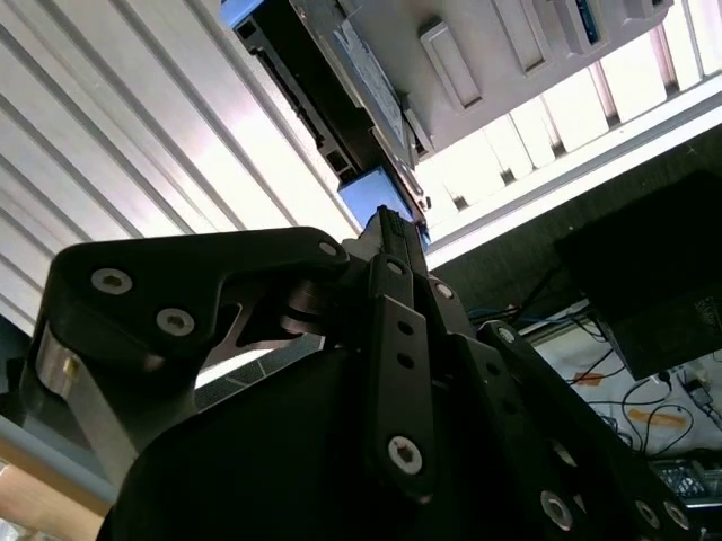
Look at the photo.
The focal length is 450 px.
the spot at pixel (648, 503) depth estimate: 7.7 centimeters
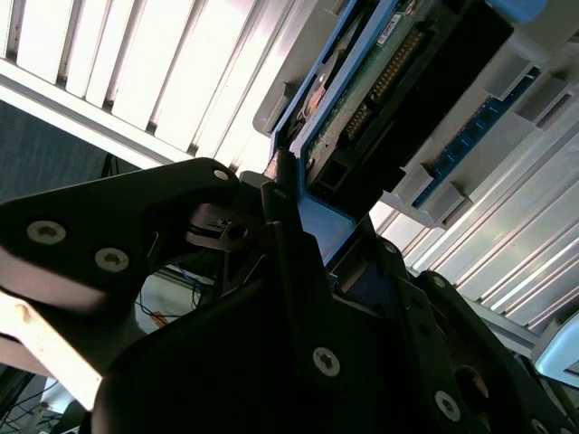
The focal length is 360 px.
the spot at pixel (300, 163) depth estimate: 14.5 centimeters
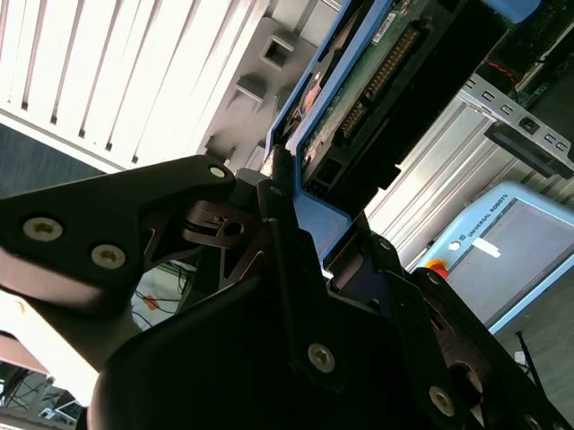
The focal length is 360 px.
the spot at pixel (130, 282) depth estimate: 6.7 centimeters
